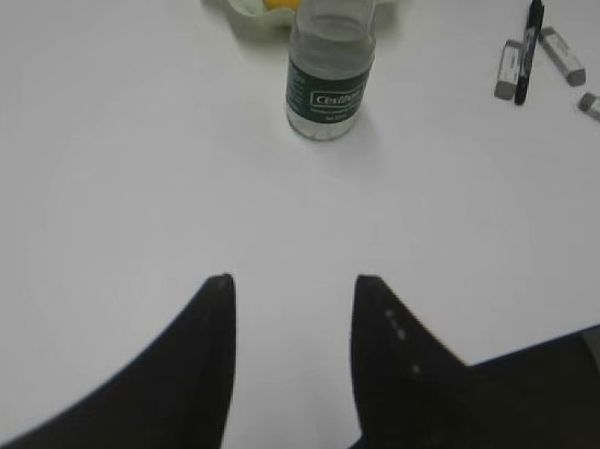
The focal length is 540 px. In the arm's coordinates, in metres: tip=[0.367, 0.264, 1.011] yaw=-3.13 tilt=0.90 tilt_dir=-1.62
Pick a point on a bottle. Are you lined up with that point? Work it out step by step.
Bottle: pixel (332, 42)
Spot straight below the gripper: (255, 422)
Error right in the picture ≈ 0.041 m
Error up in the picture ≈ 0.220 m
Picture right, in the arm's axes = (cos(yaw), sin(yaw)) = (cos(-3.13), sin(-3.13)) = (-1.000, -0.012)
Picture up, in the arm's axes = (-sin(yaw), cos(yaw)) = (0.012, -1.000)
Move = error right × picture right + error up × picture up = 0.041 × (-1.000, -0.012) + 0.220 × (0.012, -1.000) = (-0.038, -0.220) m
Goal = tip + move = (0.367, 0.264) + (-0.038, -0.220) = (0.329, 0.044) m
Length of the move = √((-0.038)² + (-0.220)²) = 0.223 m
Lined up (within 0.02 m)? 0.223 ≥ 0.02, so no
